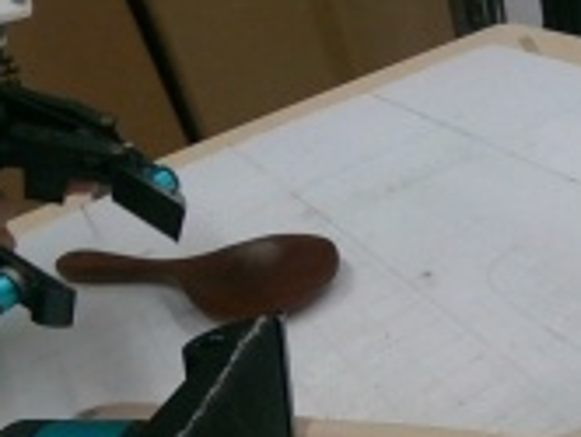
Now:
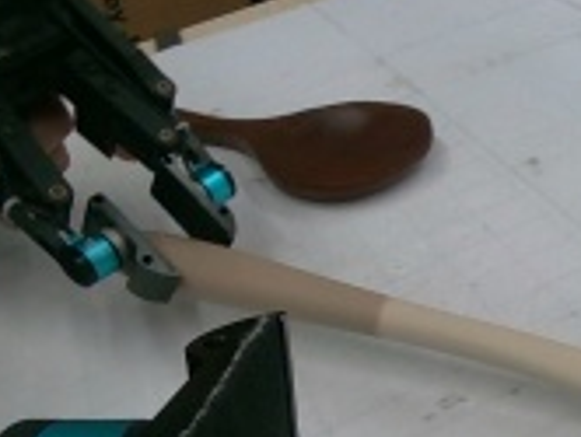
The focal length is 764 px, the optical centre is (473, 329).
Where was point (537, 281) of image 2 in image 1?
[431, 377]
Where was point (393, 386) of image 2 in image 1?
out of view
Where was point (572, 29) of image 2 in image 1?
[460, 154]
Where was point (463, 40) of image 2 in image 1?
[367, 170]
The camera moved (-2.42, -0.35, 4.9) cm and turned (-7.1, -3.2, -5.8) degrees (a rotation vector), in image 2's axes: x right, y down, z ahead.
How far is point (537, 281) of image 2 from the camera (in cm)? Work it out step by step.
Same point in image 1: (431, 377)
Lens distortion: small
With the camera's turn undone = (431, 377) rotated by (7.1, 3.2, 5.8) degrees = (474, 280)
Shift in x = 474 - 537 = -63 px
Pixels from centre = 474 - 473 = 1 px
Depth = (focal length × move right - pixels from centre × move ahead) / shift = (764 × (-2.42) - 1 × 4.9) / (-63) = (-1848.88 - 4.9) / (-63) = -1853.78 / (-63) = 29.4 cm
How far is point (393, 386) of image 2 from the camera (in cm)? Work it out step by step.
Same point in image 1: out of view, so can't triangulate
Depth ≈ 26.0 cm
